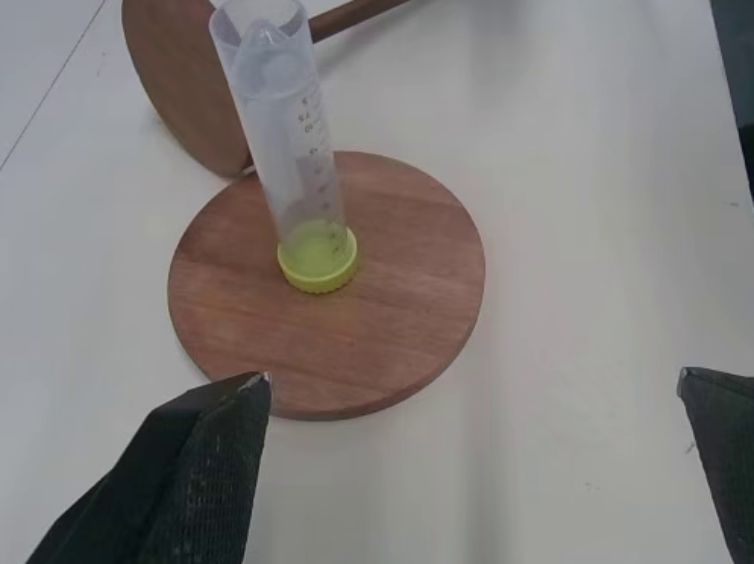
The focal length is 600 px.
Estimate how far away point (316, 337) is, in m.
0.25
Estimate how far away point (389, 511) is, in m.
0.23
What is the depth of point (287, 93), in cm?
18.3
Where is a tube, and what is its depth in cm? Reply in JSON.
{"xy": [290, 138], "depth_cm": 19.8}
